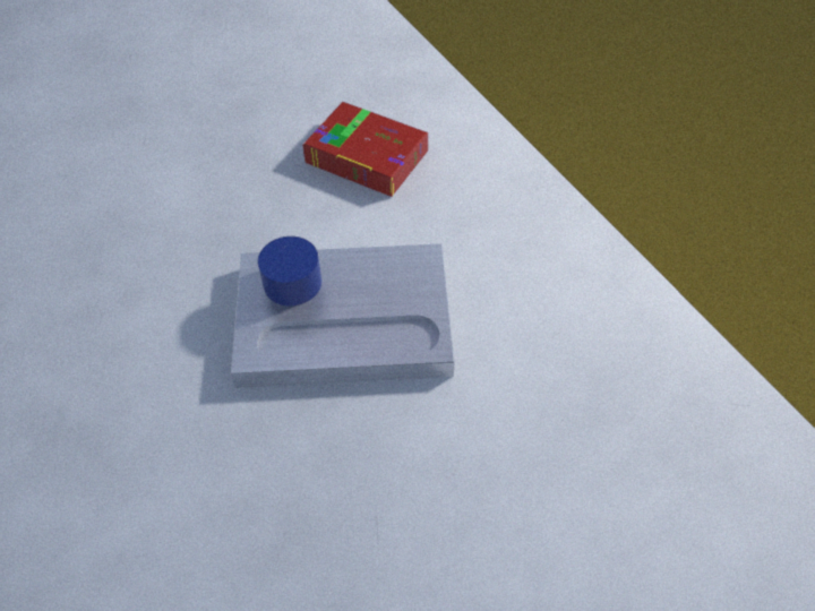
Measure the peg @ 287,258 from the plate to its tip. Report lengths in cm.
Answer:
1.9 centimeters
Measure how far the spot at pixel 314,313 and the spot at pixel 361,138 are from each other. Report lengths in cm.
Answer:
12.3 centimeters
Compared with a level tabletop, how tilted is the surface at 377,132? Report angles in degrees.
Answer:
0 degrees
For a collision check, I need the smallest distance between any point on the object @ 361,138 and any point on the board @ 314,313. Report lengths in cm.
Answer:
4.6 centimeters
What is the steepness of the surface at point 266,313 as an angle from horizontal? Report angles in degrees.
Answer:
0 degrees
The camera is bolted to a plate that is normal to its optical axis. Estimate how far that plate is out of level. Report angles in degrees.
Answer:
37 degrees
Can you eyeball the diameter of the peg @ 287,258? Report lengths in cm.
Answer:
2.9 centimeters
